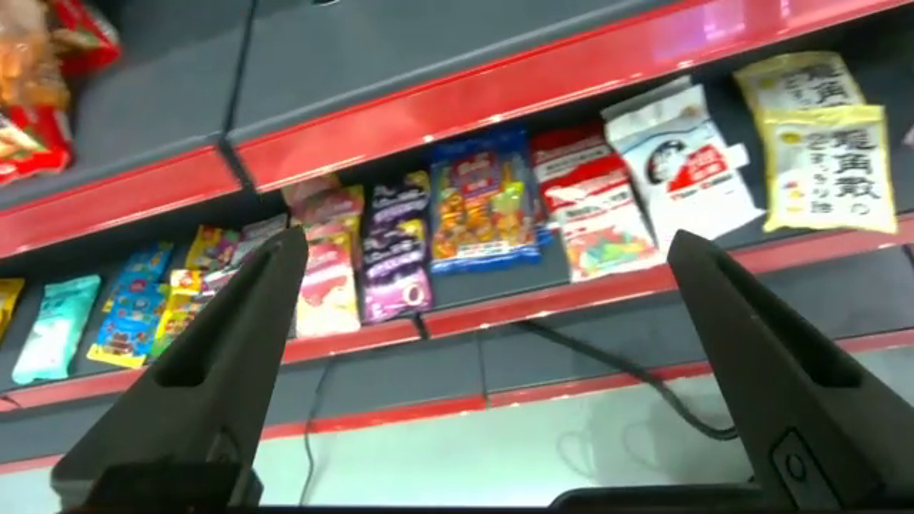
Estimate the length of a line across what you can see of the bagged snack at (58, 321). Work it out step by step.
Real span ≈ 19.1 cm
Edge pixels: (38, 379), (73, 280)
Span in pixels = √((73 - 38)² + (379 - 280)²) = 105 px
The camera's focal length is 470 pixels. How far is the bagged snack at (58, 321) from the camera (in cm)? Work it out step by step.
Depth = focal length × real span / span in pixels = 470 × 19.1 / 105 = 85.5 cm
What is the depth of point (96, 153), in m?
0.411
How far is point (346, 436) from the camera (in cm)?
113.0
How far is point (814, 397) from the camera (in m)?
0.076
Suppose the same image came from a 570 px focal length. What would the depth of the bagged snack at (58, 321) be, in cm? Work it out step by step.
Depth = focal length × real span / span in pixels = 570 × 19.1 / 105 = 103.7 cm
